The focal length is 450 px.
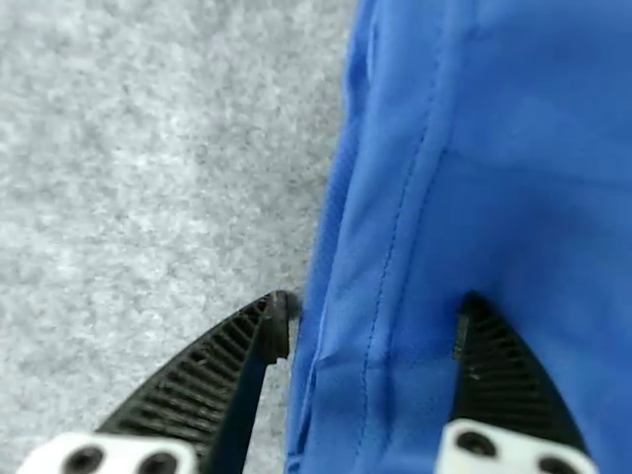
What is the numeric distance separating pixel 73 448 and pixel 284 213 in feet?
0.225

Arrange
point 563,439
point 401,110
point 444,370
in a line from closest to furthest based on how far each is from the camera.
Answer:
1. point 563,439
2. point 401,110
3. point 444,370

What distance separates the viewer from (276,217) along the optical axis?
0.119 meters

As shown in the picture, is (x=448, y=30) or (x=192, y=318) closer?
(x=448, y=30)

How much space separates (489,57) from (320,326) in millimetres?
76

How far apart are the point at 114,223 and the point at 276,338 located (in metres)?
0.053

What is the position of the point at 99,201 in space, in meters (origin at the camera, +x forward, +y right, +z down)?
(0.119, -0.054, -0.008)

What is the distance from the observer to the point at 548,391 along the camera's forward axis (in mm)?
86

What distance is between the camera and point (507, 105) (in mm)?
100

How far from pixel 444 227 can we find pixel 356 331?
0.036m

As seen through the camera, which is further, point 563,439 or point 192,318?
point 192,318

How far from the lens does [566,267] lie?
114 mm

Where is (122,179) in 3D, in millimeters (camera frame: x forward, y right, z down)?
(117, -47, -14)

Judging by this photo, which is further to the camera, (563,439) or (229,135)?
(229,135)

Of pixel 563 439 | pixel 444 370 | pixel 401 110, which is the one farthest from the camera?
pixel 444 370

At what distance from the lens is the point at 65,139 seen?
4.48 inches

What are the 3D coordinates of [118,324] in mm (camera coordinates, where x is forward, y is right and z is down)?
(132, -55, 27)

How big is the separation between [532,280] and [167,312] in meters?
0.099

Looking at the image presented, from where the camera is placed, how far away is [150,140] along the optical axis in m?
0.113

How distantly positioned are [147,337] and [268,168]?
0.063m

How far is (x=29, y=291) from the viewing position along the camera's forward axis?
0.424 ft

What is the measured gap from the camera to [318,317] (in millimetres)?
123

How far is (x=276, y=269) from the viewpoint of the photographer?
12.4 cm
